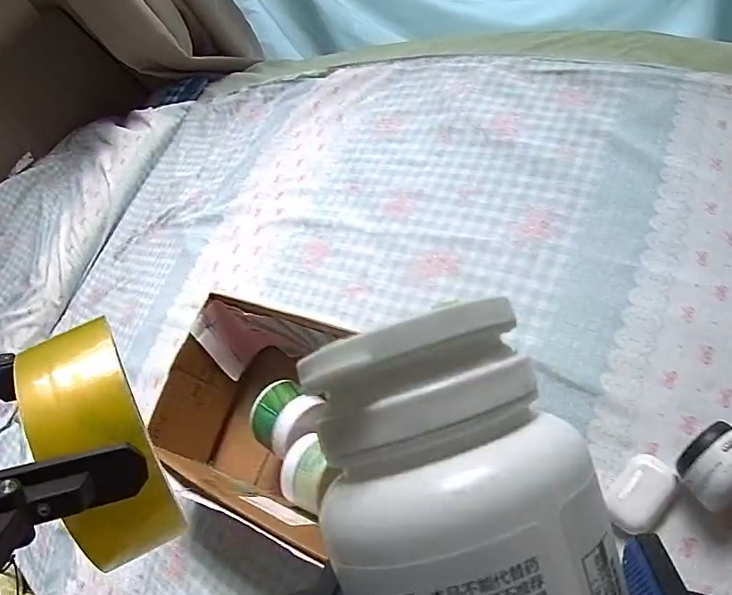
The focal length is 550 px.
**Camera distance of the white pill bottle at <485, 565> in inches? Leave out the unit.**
2.6

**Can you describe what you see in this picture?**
A large white plastic bottle is close to the camera beside a roll of yellow tape, with an open cardboard box holding small containers behind them and a few other small items on a patterned, bed-like surface.

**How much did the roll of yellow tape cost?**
I can't tell from the photo.

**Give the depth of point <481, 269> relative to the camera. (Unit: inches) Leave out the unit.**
20.5

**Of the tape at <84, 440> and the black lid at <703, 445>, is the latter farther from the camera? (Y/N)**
Y.

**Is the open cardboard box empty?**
No, it has containers in it.

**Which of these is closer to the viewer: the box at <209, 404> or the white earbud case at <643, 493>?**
white earbud case

